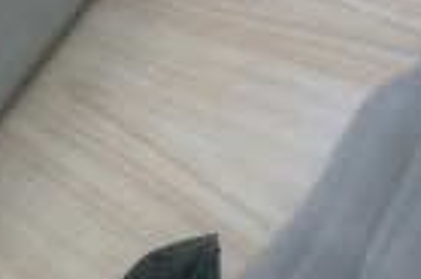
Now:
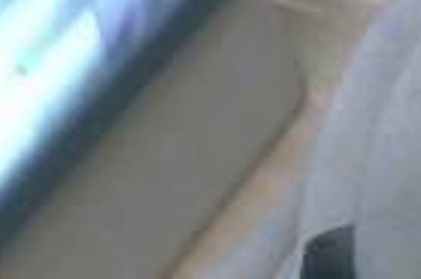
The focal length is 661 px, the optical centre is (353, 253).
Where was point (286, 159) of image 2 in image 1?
out of view
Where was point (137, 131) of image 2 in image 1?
out of view
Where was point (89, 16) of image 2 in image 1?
out of view
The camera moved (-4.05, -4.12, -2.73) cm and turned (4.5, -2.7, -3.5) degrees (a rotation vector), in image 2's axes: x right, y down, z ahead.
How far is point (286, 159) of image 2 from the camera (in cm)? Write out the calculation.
In image 1: out of view, so can't triangulate
Depth by eye ≈ 28.4 cm
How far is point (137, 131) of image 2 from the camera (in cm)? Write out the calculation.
In image 1: out of view, so can't triangulate
Depth by eye ≈ 22.3 cm
